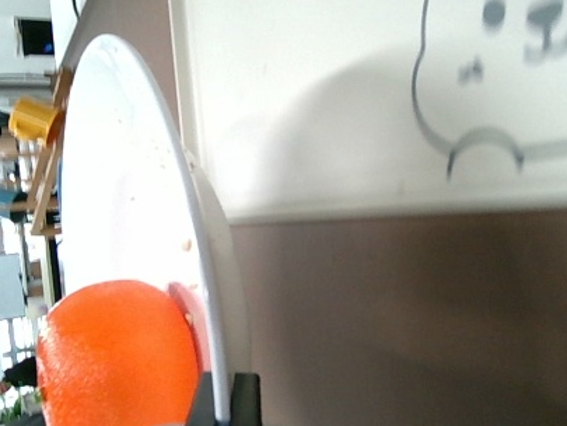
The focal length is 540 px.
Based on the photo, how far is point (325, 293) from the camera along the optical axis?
0.277 meters

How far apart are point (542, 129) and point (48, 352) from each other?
183 mm

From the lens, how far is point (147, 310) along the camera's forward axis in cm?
21.3

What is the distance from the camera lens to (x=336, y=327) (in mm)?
270

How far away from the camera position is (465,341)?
7.72 inches

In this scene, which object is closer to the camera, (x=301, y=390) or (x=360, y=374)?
(x=360, y=374)

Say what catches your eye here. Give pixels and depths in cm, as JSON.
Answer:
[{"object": "orange", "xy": [119, 363], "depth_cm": 19.6}, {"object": "plate", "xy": [133, 265], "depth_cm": 28.7}, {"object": "tray", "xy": [447, 10], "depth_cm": 18.7}]

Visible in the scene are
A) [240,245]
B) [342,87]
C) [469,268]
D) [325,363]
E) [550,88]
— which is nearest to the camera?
[550,88]

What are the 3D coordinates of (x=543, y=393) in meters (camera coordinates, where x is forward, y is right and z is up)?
(0.169, 0.081, -0.056)

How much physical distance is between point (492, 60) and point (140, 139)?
0.151m

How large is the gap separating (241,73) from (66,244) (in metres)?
0.148

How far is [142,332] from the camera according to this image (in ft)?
0.672

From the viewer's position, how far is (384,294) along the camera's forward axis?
0.235 m

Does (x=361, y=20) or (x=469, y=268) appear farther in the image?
(x=361, y=20)

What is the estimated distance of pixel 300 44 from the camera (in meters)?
0.274

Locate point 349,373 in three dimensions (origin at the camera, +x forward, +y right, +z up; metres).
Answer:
(0.263, 0.032, -0.078)

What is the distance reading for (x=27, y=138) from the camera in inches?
36.08

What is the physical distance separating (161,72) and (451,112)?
36.3 cm
